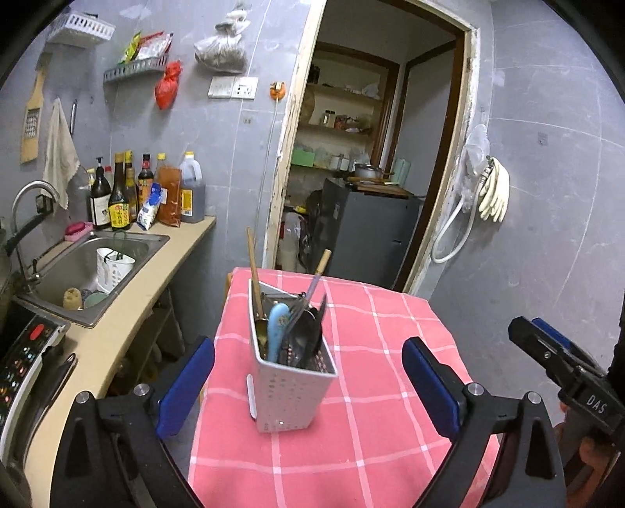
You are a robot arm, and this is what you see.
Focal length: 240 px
How far from the camera would you say the perforated utensil caddy at [287, 385] is?
Answer: 19.2 centimetres
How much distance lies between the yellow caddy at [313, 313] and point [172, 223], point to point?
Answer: no yellow caddy in view
